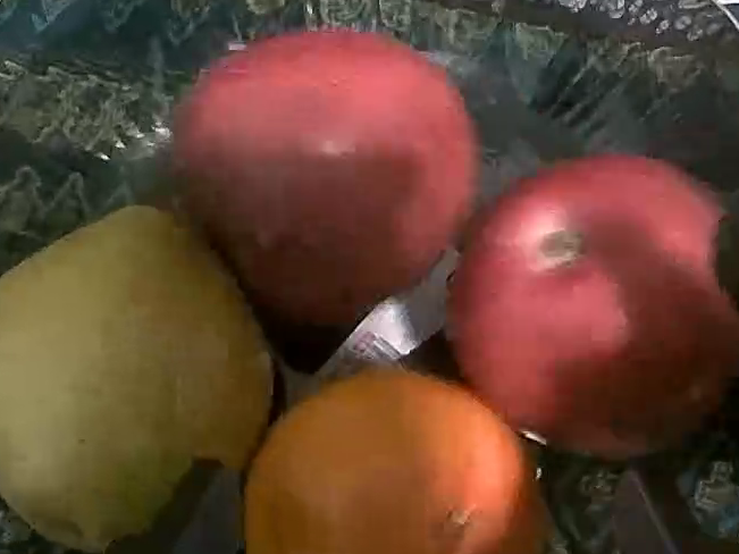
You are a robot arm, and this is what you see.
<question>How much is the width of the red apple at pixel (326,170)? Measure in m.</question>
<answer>about 0.064 meters</answer>
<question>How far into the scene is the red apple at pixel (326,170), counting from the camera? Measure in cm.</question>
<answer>about 13.5 centimeters</answer>
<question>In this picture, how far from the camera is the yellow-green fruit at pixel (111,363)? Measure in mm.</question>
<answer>about 121 millimeters</answer>
